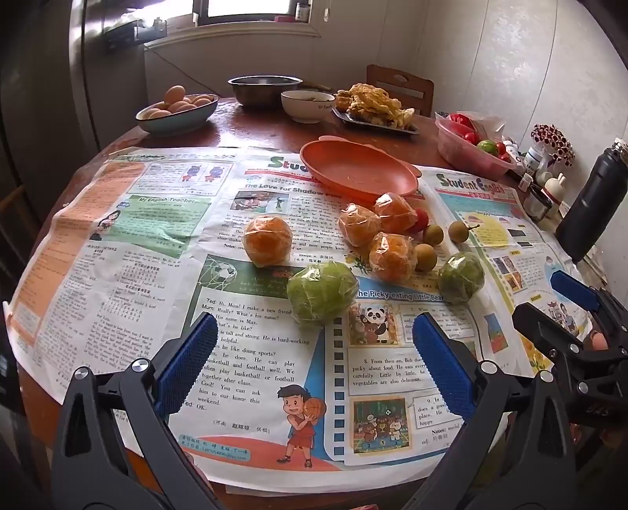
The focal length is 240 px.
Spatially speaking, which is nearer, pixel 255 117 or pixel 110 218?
pixel 110 218

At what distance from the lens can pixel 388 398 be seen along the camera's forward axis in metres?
0.136

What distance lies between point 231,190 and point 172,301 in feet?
0.495

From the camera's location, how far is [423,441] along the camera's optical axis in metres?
0.113

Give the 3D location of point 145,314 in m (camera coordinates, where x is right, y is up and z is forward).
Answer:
(-0.133, -0.050, 0.153)

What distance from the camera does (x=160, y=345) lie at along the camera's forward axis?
0.461 ft

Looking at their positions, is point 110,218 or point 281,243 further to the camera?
point 110,218

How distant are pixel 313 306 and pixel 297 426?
0.257 feet

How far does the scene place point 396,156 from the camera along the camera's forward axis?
1.312 ft

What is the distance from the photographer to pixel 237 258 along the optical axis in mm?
203

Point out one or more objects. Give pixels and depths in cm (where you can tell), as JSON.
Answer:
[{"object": "empty orange plate", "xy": [361, 171], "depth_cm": 32.7}, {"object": "black bottle", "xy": [593, 204]}, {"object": "round wooden table", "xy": [251, 126], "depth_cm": 42.4}, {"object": "steel bowl", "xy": [265, 88], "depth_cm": 44.4}, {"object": "white bowl", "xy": [308, 106], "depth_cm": 41.0}]

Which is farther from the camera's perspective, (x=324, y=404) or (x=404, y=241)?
(x=404, y=241)

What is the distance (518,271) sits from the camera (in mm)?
240

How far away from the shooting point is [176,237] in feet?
0.684

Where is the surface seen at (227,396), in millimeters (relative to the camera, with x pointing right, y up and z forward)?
(-55, -92, 127)

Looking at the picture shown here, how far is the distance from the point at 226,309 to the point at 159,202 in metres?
0.170

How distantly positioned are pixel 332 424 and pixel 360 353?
5.5 cm

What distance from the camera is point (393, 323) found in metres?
0.178
